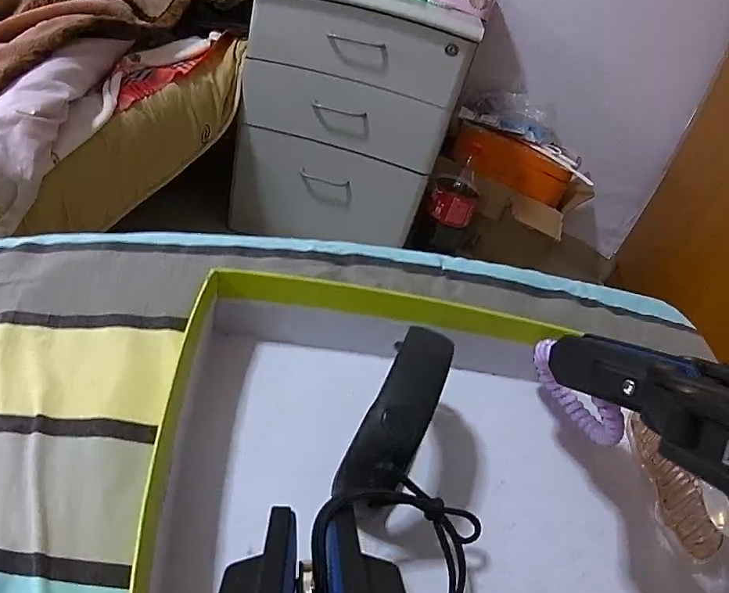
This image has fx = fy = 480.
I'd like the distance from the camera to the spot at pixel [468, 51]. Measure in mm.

Approximately 727 mm.

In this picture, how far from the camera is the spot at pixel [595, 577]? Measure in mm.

150 mm.

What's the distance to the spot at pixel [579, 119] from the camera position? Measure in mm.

1153 mm.

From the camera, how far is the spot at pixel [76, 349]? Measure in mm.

165 mm or so.

